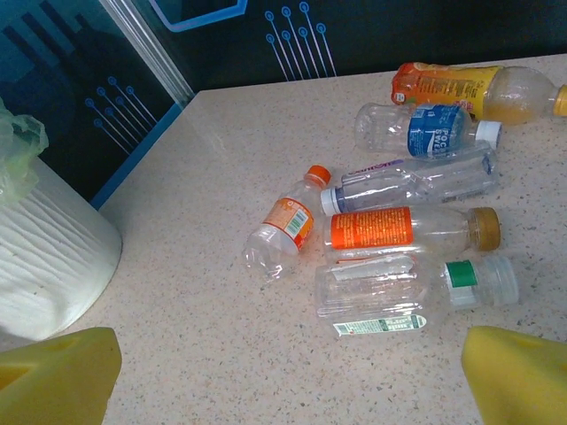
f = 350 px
Turning the photo upside down by spinning it 180 degrees, on which side would the orange-label bottle at (418, 83) appear, right or left? Left
If someone viewed this photo upside down, would the orange-label bottle at (418, 83) look higher than the orange label at (378, 227) to them? No
